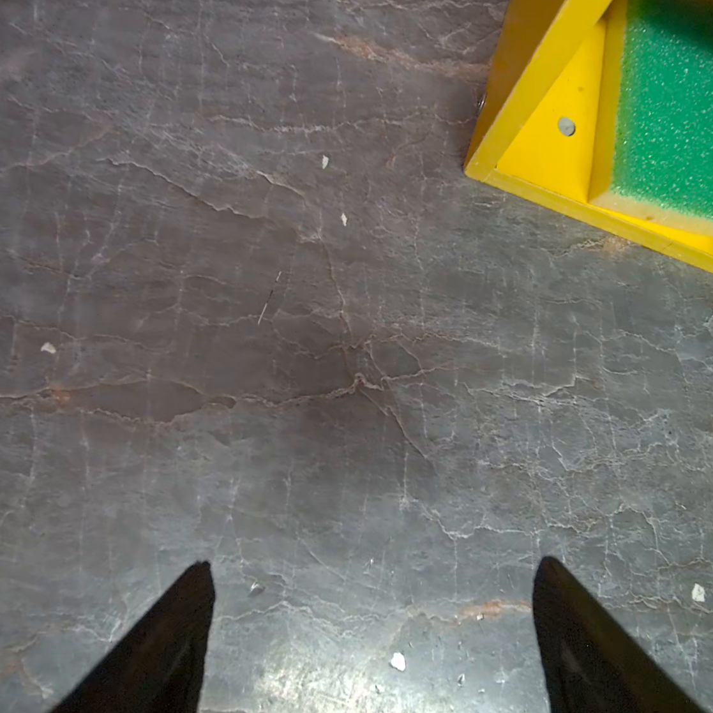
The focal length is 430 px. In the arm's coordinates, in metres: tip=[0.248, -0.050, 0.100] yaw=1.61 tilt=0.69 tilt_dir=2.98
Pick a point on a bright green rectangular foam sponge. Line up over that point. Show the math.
Bright green rectangular foam sponge: pixel (673, 129)
Going straight down, the gripper lands at: (340, 510)
Offset right in the image: about 0.153 m
Offset up in the image: about 0.160 m
Image right, in the arm's axes = (cos(yaw), sin(yaw)) = (cos(1.61), sin(1.61)) = (-0.039, 0.999)
Image up, in the arm's axes = (-sin(yaw), cos(yaw)) = (-0.999, -0.039)
Move = offset right * image right + offset up * image up = 0.153 * (-0.039, 0.999) + 0.160 * (-0.999, -0.039) = (-0.166, 0.147) m
Target = tip + move = (0.248, -0.050) + (-0.166, 0.147) = (0.082, 0.097) m
Length of the move = sqrt((-0.166)^2 + 0.147^2) = 0.222 m
Lined up before the move (within 0.02 m)? 0.222 >= 0.02, so no
